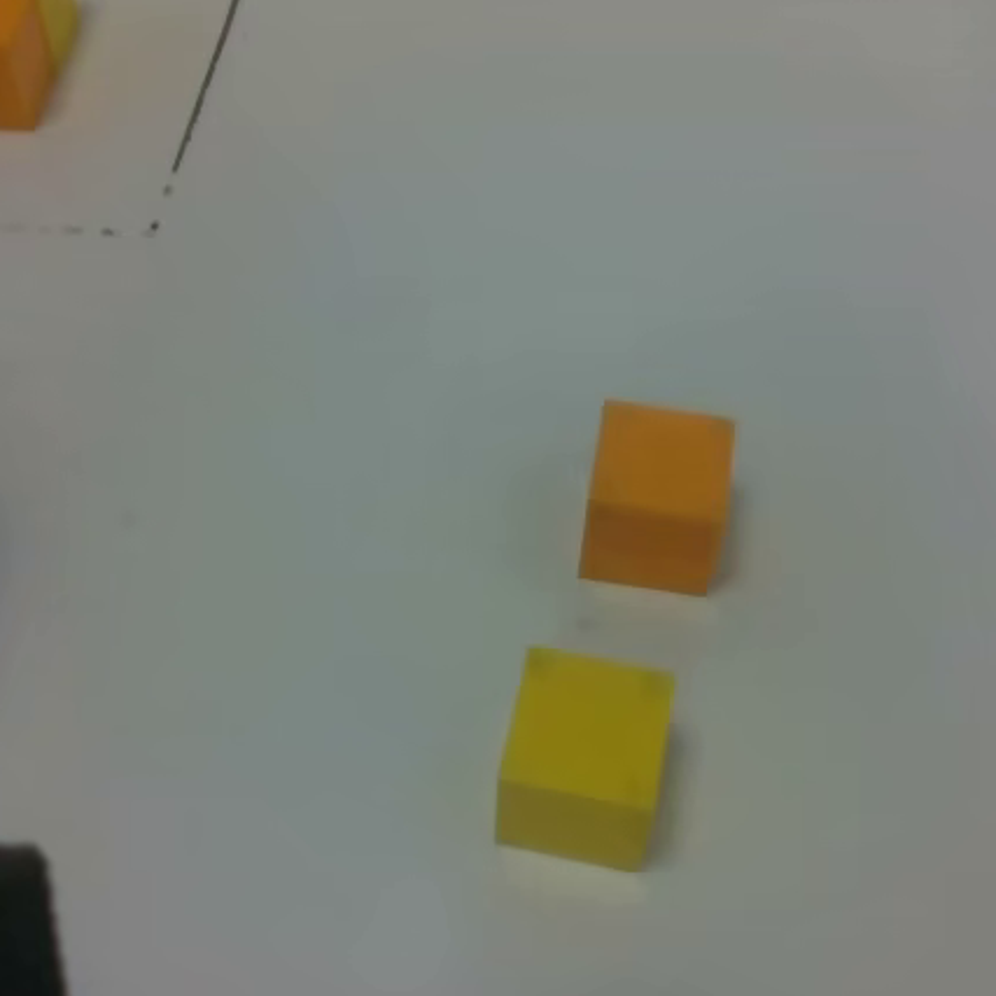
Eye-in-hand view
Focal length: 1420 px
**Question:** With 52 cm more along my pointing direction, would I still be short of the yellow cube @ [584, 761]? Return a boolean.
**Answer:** False

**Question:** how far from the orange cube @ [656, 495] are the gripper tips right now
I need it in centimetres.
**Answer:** About 30.2 cm

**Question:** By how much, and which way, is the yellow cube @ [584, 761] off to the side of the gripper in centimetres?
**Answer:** Right: 2.8 cm

